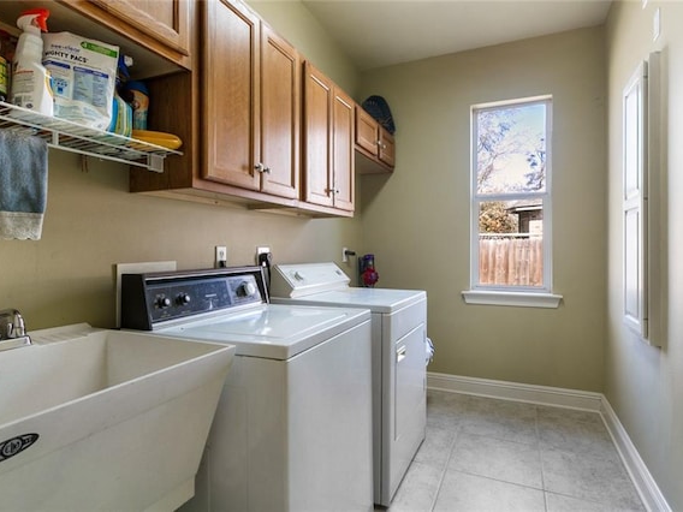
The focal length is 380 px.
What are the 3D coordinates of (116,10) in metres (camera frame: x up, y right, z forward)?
(0.66, -0.60, 1.03)

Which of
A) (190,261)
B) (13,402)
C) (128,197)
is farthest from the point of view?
(190,261)

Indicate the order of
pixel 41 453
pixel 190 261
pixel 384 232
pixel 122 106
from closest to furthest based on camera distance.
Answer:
1. pixel 41 453
2. pixel 122 106
3. pixel 190 261
4. pixel 384 232

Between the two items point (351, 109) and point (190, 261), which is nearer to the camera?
point (190, 261)

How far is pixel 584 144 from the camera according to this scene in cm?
273

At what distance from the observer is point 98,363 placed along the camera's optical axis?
1.18 m

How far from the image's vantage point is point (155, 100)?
1.35 meters

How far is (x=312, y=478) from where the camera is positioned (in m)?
1.17

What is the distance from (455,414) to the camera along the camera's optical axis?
8.94 ft

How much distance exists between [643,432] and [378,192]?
7.96ft

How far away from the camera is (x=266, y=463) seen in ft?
3.49

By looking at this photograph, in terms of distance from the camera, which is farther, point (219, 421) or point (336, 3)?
point (336, 3)

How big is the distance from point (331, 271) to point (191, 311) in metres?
1.23

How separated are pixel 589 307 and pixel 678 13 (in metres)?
1.91

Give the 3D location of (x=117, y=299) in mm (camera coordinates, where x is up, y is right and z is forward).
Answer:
(-154, -786, 1347)

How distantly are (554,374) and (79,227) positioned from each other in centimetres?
311

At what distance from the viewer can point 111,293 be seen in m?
1.35

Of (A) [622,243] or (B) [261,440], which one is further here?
(A) [622,243]

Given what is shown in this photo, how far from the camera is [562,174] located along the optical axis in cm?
281

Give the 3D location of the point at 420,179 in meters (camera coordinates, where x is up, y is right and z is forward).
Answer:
(0.66, 0.68, 3.23)

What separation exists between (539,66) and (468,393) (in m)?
2.63

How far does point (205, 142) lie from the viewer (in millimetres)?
1308

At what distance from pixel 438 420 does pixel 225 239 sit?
191 centimetres
